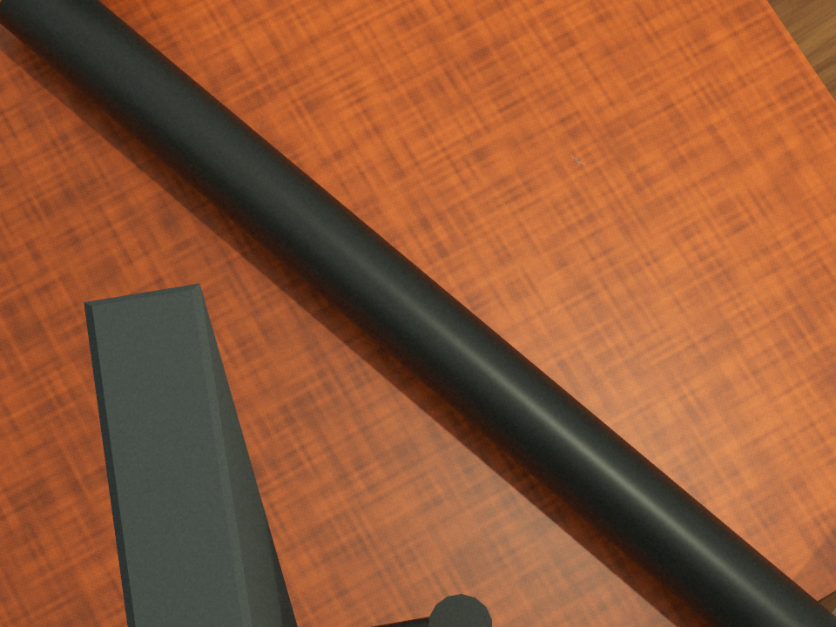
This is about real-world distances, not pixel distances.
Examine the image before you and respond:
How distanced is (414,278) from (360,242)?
0.019 metres

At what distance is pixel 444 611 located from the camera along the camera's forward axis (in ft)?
1.157

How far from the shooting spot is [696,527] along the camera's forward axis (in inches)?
22.45

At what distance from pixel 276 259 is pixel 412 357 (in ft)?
0.188

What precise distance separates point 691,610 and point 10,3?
0.266 meters

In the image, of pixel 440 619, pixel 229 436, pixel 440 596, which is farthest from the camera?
pixel 440 596

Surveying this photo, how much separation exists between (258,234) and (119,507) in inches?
14.38

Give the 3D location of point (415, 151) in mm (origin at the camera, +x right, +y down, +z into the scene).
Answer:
(-1, -49, 629)

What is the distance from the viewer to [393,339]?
1.937 feet

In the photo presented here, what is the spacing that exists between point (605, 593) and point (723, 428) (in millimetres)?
60

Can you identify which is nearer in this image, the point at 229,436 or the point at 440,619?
the point at 229,436

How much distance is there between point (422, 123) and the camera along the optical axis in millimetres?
632

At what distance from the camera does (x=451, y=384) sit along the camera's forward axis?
586mm

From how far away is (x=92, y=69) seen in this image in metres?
0.611

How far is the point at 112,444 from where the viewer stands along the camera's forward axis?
242mm

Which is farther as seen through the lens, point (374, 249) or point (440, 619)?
point (374, 249)

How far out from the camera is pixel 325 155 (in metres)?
0.629

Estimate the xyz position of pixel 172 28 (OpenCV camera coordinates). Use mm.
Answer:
(-75, -88, 641)

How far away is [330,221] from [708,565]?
0.472 ft

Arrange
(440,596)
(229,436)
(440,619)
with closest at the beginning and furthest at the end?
(229,436) < (440,619) < (440,596)

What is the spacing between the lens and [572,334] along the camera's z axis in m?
0.613

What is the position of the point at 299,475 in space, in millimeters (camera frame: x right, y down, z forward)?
(-34, 47, 599)

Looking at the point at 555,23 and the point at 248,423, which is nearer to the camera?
the point at 248,423
